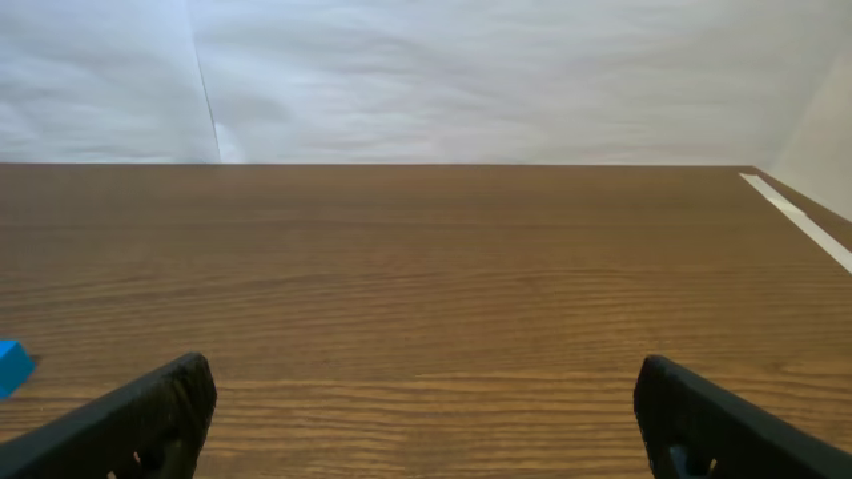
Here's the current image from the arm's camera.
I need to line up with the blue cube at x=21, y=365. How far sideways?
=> left: 27.9cm
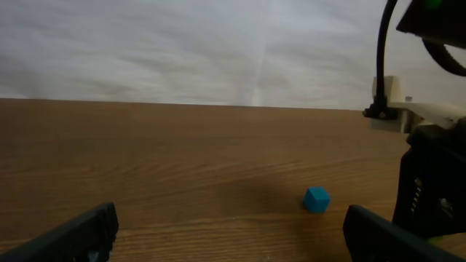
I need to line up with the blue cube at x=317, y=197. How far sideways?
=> right: 12.2cm
